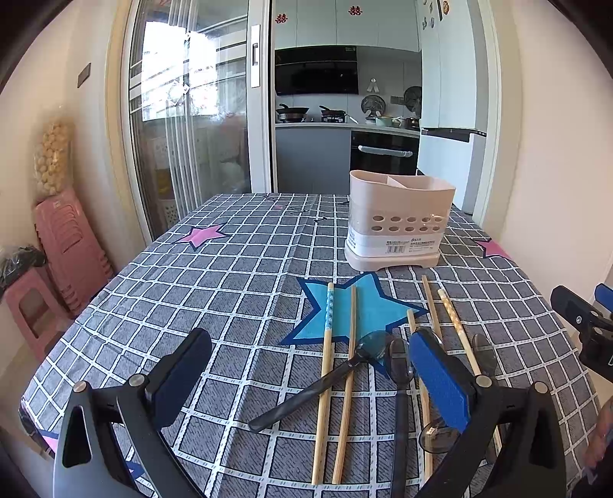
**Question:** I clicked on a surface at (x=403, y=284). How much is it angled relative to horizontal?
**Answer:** Roughly 0°.

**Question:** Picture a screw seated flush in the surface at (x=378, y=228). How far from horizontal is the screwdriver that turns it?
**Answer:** Roughly 2°.

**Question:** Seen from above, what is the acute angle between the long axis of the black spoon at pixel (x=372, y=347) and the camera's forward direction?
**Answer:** Roughly 48°.

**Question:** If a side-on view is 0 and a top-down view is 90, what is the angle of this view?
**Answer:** Roughly 29°.

